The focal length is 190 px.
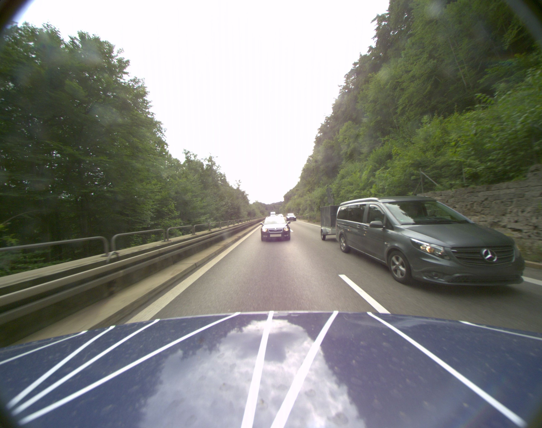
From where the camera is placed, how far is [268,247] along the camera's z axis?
9.69m

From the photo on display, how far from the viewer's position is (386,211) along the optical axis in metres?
6.87

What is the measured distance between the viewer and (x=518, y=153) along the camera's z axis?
241 inches

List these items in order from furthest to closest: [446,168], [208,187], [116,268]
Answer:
[208,187] → [446,168] → [116,268]

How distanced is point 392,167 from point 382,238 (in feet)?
40.6

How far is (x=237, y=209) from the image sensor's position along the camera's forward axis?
3999 centimetres

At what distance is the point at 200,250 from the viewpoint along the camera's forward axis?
7994 millimetres

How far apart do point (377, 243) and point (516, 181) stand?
5.53 metres

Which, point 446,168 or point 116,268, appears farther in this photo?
point 446,168

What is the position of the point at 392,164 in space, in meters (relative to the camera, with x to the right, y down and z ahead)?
(9.68, -4.14, 15.30)

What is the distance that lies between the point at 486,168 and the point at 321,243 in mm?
6955

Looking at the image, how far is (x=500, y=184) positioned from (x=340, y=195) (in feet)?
53.9

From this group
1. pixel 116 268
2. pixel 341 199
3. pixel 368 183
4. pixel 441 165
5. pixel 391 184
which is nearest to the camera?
pixel 116 268

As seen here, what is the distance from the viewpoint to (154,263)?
483cm

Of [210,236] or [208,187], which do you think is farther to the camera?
[208,187]

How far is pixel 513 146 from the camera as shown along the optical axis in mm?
6623

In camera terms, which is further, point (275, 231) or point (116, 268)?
point (275, 231)

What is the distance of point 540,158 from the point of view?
6.70m

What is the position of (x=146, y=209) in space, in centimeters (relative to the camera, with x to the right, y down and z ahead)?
(-889, -47, 1352)

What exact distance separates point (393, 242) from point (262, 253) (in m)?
4.97

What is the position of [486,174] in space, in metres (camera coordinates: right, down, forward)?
(8.11, -1.57, 7.21)

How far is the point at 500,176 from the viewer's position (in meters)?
7.46

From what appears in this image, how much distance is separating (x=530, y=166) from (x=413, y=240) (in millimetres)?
6603
